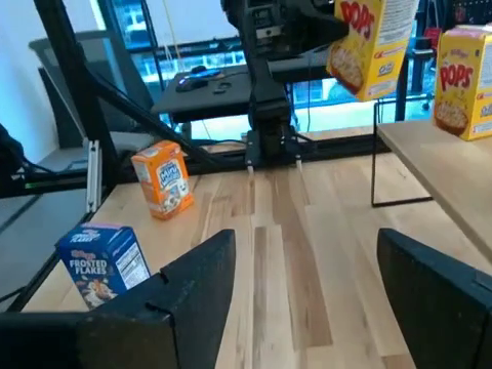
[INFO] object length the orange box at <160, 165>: 5.1 in
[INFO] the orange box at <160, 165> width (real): 3.1 in
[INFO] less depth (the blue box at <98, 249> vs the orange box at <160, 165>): the blue box
